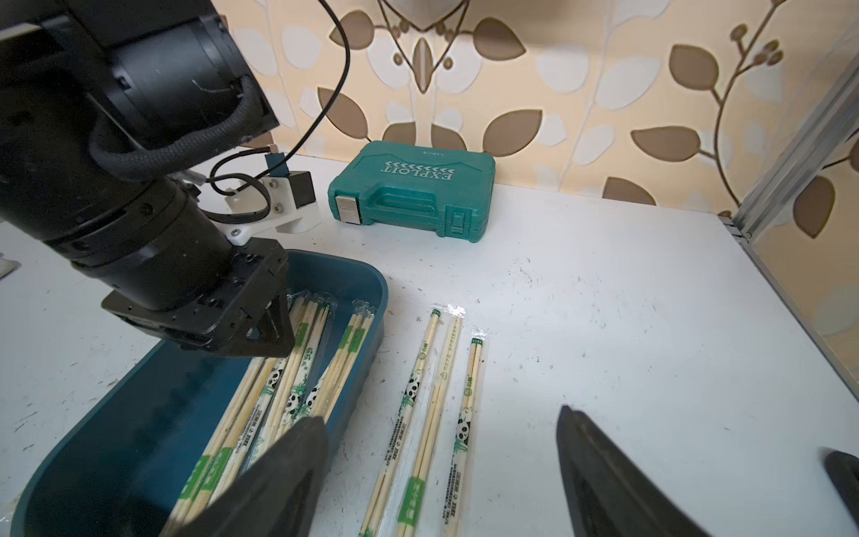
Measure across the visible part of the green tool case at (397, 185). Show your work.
Physical size ~ 24.5 cm
Edges: (337, 177), (490, 199)
Apparent size = sqrt((490 - 337)**2 + (199 - 177)**2) = 155 px
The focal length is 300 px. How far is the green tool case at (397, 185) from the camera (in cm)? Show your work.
Distance from the camera = focal length * physical size / apparent size = 300 * 24.5 / 155 = 47.4 cm
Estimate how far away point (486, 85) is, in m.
0.528
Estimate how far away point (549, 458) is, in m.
0.253
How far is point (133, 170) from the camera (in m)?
0.130
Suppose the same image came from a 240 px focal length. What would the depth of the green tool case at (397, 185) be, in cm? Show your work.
Distance from the camera = focal length * physical size / apparent size = 240 * 24.5 / 155 = 37.9 cm
